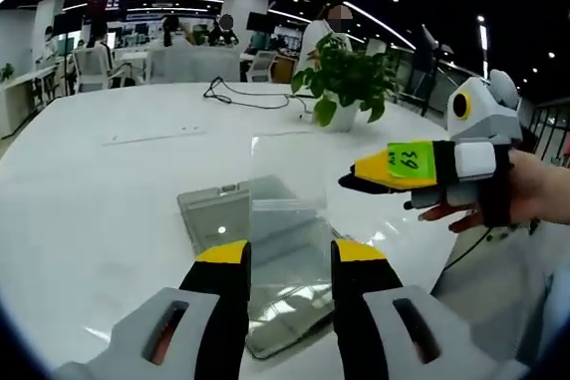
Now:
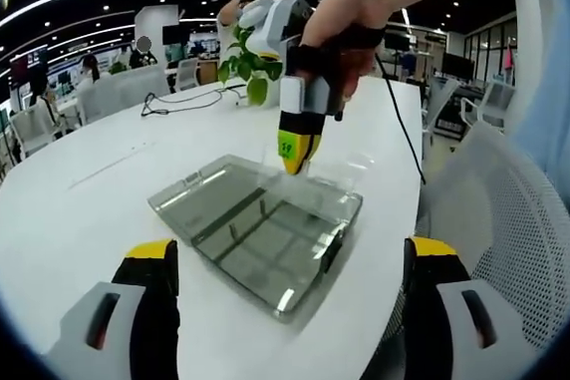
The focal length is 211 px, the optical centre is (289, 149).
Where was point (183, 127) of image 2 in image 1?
[240, 124]
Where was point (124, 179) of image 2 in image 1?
[163, 158]
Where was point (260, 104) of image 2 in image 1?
[323, 125]
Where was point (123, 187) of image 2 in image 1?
[160, 166]
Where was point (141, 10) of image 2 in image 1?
out of view
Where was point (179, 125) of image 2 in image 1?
[237, 120]
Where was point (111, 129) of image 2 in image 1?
[169, 98]
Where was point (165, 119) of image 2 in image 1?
[226, 108]
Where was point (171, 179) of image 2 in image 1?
[209, 177]
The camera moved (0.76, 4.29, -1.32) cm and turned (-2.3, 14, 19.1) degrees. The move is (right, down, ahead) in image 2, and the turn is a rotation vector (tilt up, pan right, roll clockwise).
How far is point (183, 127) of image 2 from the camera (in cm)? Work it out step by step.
Match in image 1: (240, 124)
Lens distortion: too large to triangulate
Estimated depth: about 55.1 cm
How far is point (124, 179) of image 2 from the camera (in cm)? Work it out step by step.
Match in image 1: (163, 158)
Lens distortion: too large to triangulate
Estimated depth: about 31.7 cm
